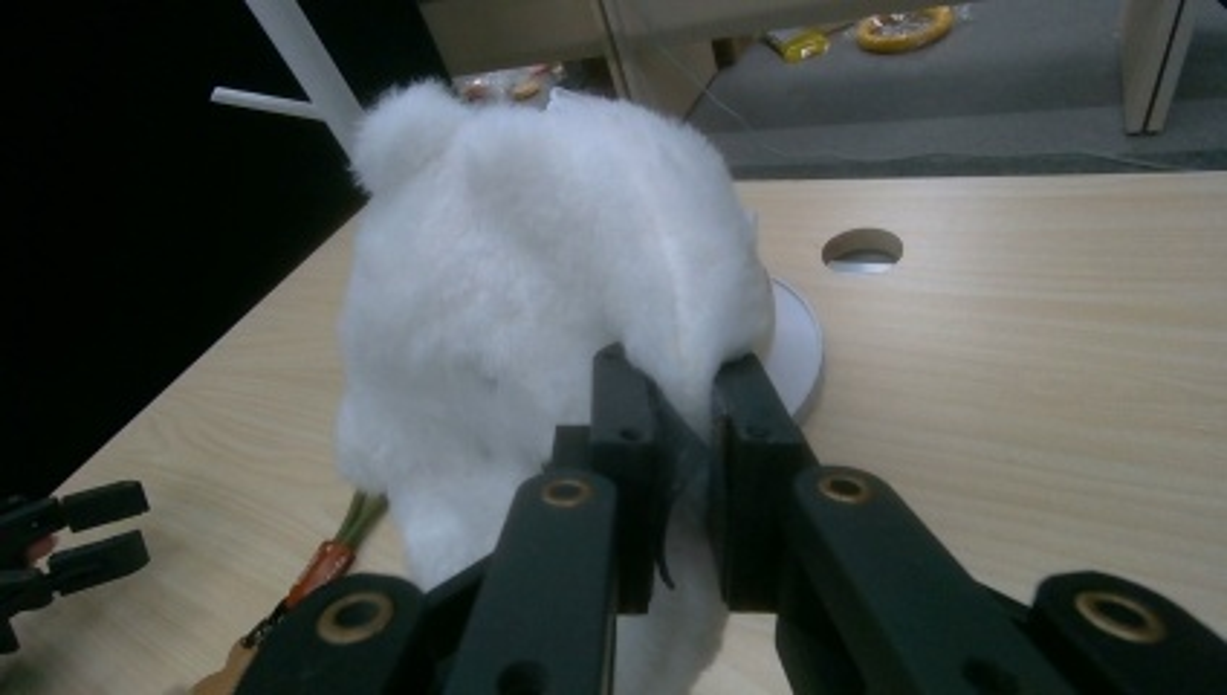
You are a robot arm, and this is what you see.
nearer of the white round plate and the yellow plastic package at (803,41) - The white round plate.
